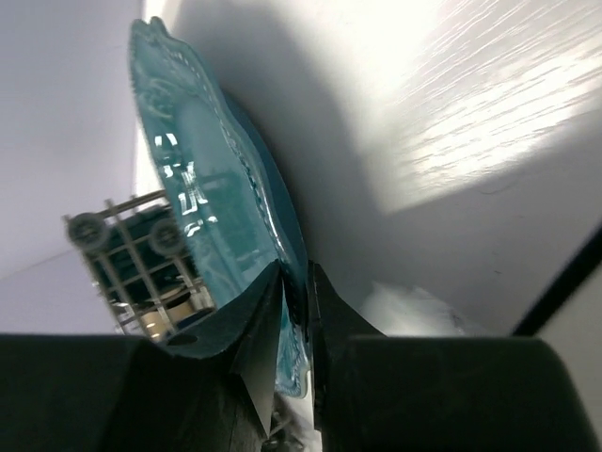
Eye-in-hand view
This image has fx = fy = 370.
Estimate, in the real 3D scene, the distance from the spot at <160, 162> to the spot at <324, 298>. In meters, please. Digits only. 0.181
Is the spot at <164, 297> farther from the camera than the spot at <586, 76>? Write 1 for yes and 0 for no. 1
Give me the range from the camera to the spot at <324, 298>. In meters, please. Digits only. 0.101
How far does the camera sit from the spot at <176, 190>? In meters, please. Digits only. 0.245
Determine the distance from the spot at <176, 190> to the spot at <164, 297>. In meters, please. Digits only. 0.119
